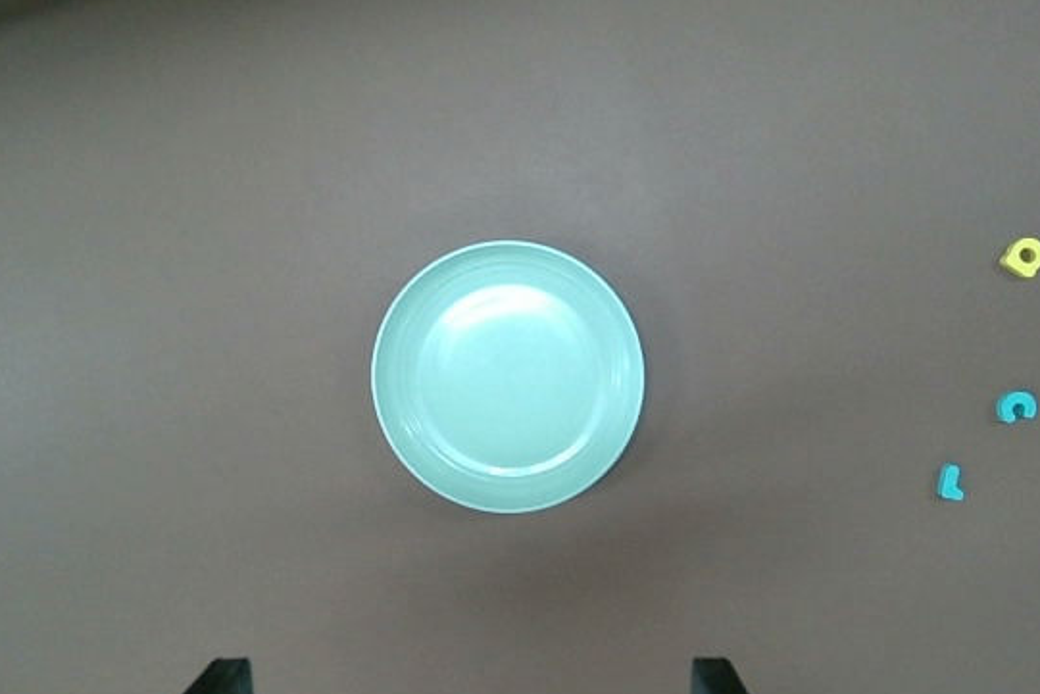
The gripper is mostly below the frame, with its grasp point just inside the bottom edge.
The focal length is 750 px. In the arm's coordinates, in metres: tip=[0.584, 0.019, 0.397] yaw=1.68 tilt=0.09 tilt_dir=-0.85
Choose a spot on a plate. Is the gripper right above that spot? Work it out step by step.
Plate: at (508, 356)
Where the gripper would land: (546, 401)
Offset right in the image ≈ -0.027 m
Offset up in the image ≈ 0.034 m
Image right, in the arm's axes = (cos(yaw), sin(yaw)) = (cos(1.68), sin(1.68)) = (-0.109, 0.994)
Image up, in the arm's axes = (-sin(yaw), cos(yaw)) = (-0.994, -0.109)
Move = offset right · image right + offset up · image up = -0.027 · (-0.109, 0.994) + 0.034 · (-0.994, -0.109) = (-0.031, -0.031) m
New position = tip + move = (0.584, 0.019) + (-0.031, -0.031) = (0.553, -0.012) m
Length of the move = √((-0.031)² + (-0.031)²) = 0.044 m
Lined up (within 0.02 m)? 0.044 ≥ 0.02, so no
